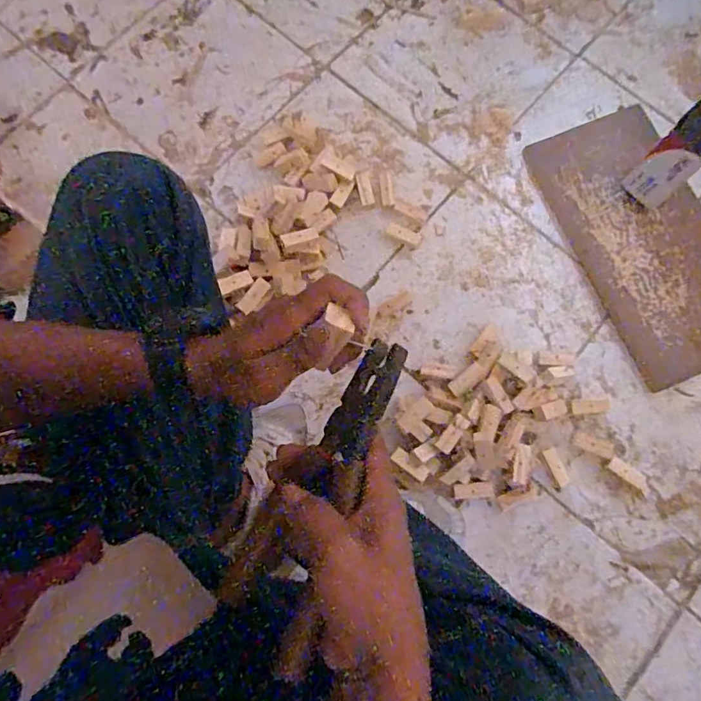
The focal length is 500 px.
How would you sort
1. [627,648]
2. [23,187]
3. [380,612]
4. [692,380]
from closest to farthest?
[380,612]
[627,648]
[692,380]
[23,187]

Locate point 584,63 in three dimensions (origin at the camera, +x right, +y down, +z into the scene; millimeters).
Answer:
(390, -476, 798)

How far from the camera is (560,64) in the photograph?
79.7cm

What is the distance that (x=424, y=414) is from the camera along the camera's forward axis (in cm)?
67.0

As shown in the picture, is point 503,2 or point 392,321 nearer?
point 392,321

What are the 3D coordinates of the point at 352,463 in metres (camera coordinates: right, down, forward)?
(0.002, 0.071, 0.316)

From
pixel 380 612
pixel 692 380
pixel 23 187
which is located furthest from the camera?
pixel 23 187

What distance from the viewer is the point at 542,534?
2.178ft

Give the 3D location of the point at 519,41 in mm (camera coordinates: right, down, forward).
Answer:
(284, -515, 807)

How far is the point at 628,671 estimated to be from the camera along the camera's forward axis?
612 millimetres

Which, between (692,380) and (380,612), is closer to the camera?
(380,612)

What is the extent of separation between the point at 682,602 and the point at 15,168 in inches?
44.65

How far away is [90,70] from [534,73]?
0.732m

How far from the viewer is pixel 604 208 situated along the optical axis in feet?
2.391

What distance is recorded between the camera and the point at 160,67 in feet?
2.736

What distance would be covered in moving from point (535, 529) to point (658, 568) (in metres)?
0.163

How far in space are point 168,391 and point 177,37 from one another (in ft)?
2.518

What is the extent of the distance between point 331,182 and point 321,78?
0.698 ft

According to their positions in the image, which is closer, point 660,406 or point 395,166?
point 660,406

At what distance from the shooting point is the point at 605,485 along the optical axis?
2.178 ft

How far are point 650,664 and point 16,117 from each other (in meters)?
1.205

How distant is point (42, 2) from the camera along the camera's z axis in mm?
863

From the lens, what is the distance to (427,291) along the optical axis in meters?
0.736
